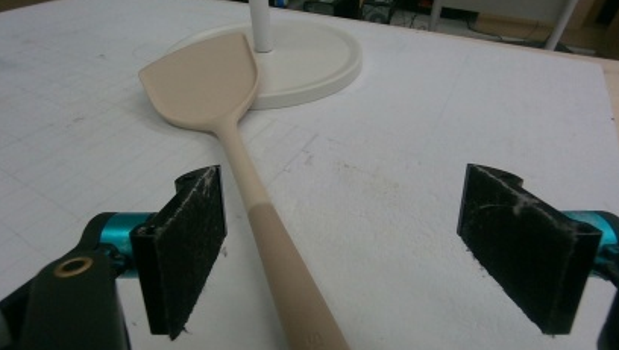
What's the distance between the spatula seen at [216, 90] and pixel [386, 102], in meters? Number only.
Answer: 0.144
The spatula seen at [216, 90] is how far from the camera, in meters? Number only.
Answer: 0.272
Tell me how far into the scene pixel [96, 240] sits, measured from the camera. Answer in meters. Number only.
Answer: 0.074
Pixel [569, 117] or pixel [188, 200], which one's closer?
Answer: pixel [188, 200]
